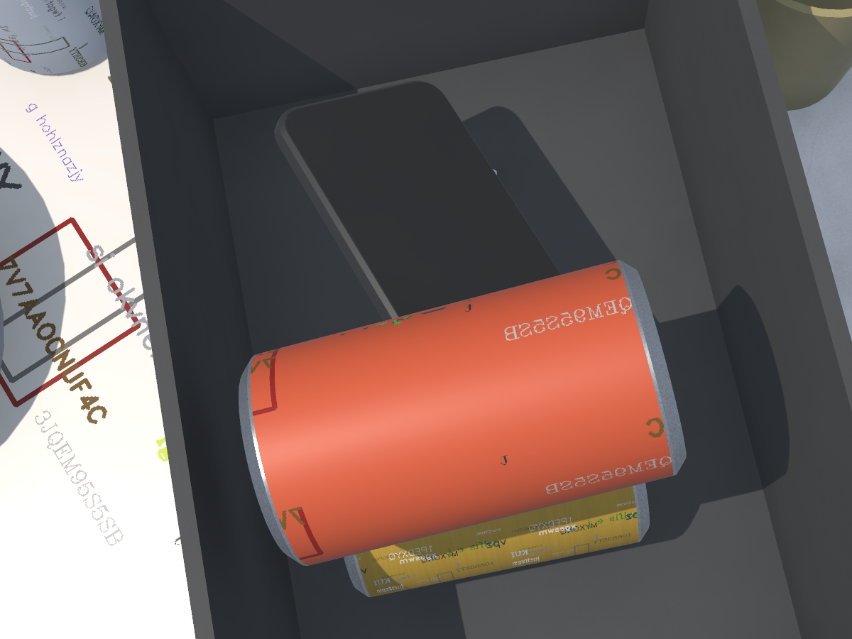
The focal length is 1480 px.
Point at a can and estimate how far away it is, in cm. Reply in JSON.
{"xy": [460, 414], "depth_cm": 41.3}
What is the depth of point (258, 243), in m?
0.622
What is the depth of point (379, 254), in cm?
50.2
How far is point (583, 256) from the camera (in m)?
0.610
